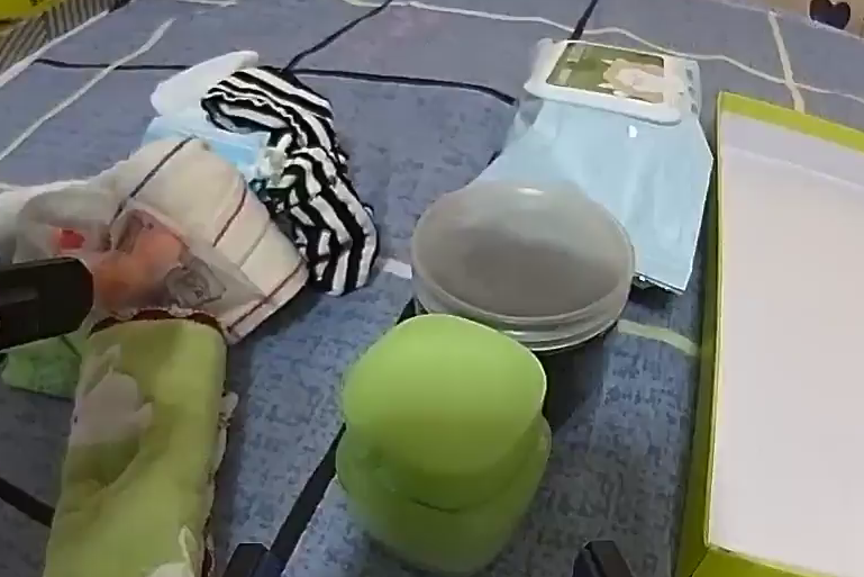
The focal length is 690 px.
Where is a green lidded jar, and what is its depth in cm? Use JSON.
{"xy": [440, 442], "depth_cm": 16.3}
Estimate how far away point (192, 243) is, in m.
0.22
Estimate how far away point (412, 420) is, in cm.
16.8
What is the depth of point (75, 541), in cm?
17.7
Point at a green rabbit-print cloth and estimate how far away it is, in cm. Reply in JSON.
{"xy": [137, 481], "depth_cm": 18.8}
